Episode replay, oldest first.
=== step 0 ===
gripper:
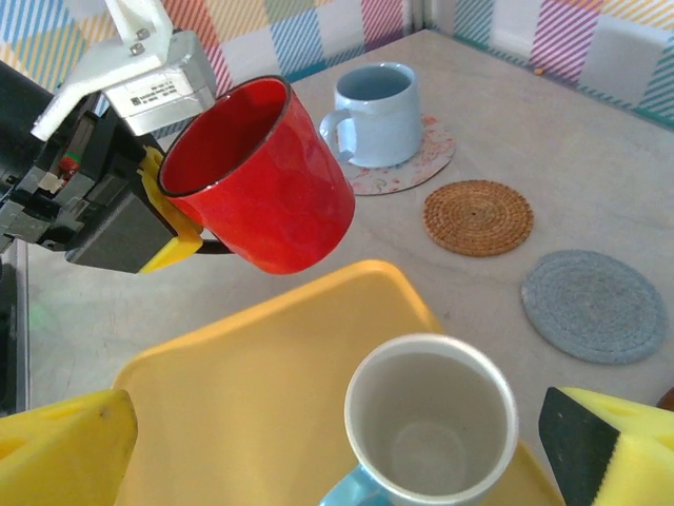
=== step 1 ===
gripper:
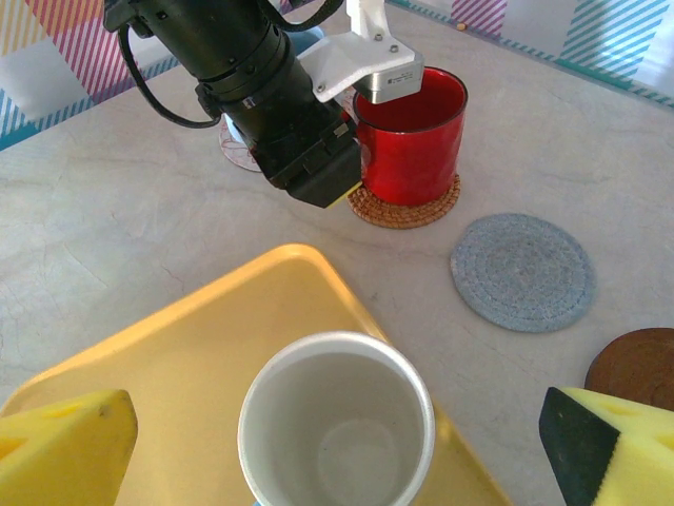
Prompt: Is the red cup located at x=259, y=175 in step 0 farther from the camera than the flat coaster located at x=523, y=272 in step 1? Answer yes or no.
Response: no

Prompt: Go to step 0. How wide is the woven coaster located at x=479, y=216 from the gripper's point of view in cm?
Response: 10.7 centimetres

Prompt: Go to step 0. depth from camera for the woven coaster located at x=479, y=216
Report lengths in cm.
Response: 41.5 centimetres

